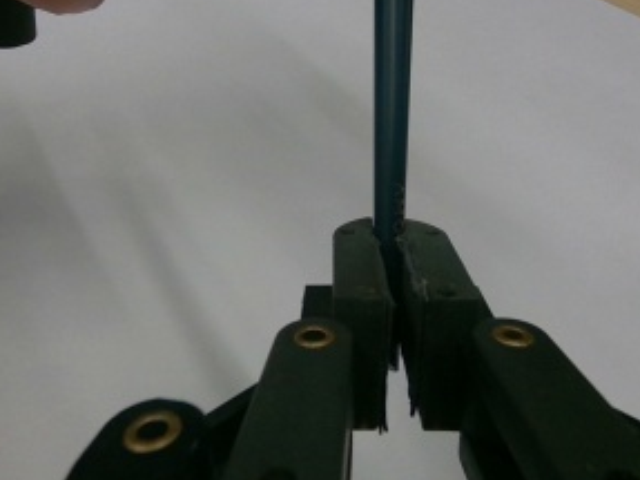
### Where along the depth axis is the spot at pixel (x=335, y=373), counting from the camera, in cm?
approx. 6.4 centimetres

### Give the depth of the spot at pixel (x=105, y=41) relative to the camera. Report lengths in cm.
approx. 30.1 centimetres

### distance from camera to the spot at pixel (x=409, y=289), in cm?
approx. 8.7 centimetres

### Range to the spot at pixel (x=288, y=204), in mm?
approx. 215 millimetres

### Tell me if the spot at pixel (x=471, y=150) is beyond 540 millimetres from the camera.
no

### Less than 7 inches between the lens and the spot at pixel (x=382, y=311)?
yes

